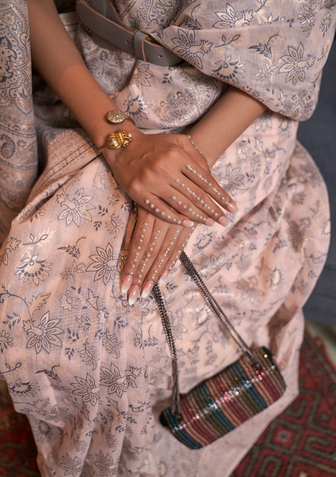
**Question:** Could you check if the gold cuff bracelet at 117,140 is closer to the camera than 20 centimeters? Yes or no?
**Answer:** no

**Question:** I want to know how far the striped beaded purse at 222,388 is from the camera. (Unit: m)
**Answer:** The camera is 0.565 meters from the striped beaded purse at 222,388.

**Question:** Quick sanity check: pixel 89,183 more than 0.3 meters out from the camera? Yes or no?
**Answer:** yes

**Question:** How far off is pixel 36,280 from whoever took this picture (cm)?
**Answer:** Roughly 47.1 centimeters.

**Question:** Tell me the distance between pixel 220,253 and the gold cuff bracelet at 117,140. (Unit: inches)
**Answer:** 7.6 inches or so.

